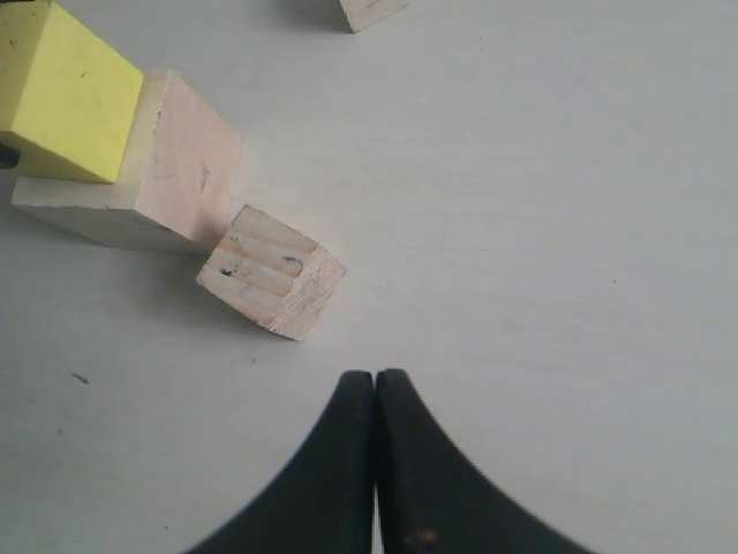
distance from camera to the spot at 111,37 (mm) = 433
distance from camera to the spot at 422,69 (mm) = 353
distance from camera to the spot at 277,35 (mm) = 392
distance from camera to the spot at 273,144 (mm) = 367
distance from camera to the spot at 319,189 (mm) = 349
distance from camera to the spot at 331,506 (mm) = 70
the spot at 303,275 depth value (mm) = 283
